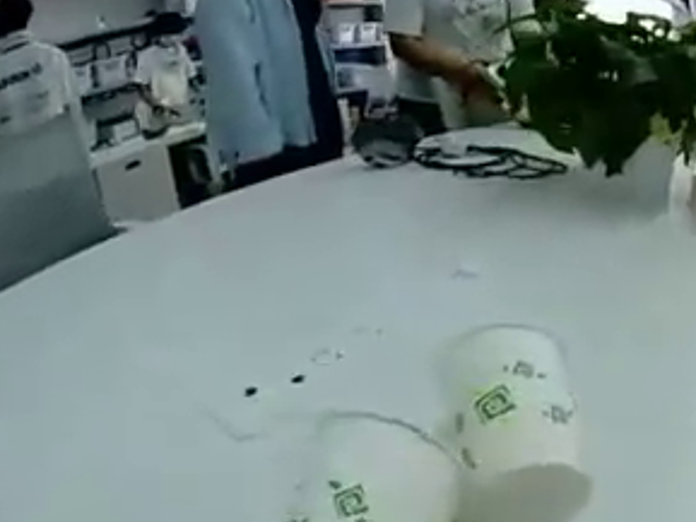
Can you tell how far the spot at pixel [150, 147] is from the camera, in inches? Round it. 97 inches
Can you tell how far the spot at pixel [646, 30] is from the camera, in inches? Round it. 21 inches
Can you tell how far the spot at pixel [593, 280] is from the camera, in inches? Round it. 17 inches
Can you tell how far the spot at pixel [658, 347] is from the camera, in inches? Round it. 13 inches
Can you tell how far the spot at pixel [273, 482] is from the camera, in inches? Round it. 10 inches
